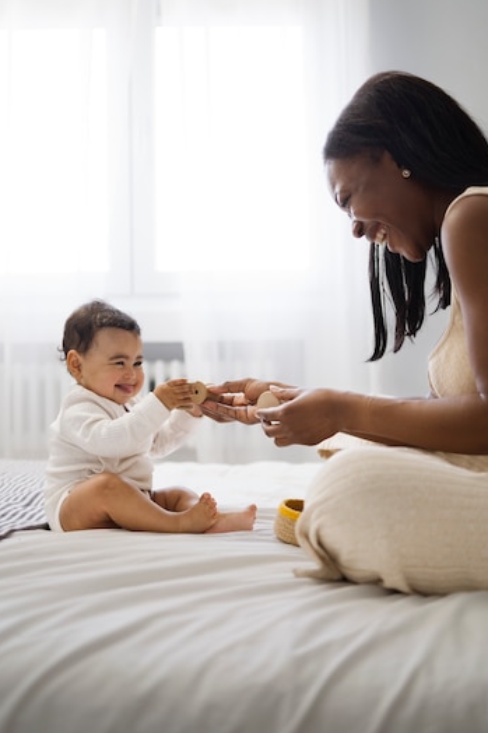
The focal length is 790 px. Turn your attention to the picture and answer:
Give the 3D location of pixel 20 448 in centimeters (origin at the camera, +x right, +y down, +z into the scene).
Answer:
(-90, 33, 320)

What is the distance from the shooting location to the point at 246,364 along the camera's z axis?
3.15 m

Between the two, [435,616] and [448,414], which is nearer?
[435,616]

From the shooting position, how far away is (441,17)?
3.20m

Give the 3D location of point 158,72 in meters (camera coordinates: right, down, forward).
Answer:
(-0.35, -1.20, 3.23)

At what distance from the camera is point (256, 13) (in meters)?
3.14

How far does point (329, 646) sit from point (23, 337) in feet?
8.67

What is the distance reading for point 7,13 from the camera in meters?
3.16

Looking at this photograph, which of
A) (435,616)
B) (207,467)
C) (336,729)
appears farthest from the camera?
(207,467)

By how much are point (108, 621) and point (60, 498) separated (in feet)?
1.94

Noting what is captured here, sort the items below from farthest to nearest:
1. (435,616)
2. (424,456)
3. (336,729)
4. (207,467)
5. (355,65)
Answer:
(355,65) → (207,467) → (424,456) → (435,616) → (336,729)

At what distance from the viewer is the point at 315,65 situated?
3.14m

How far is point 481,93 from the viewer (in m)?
3.20

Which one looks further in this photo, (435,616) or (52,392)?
(52,392)

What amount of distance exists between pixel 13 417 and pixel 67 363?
1732mm

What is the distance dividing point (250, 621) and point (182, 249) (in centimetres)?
247

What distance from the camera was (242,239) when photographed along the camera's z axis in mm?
3162

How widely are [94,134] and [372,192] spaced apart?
2.22 metres

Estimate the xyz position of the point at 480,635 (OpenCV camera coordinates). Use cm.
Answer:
(22, 25, 75)

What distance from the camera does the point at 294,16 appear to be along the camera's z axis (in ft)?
10.3

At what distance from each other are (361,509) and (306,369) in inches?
90.1

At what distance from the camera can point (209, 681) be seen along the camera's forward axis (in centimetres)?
70

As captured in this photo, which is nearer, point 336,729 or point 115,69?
point 336,729
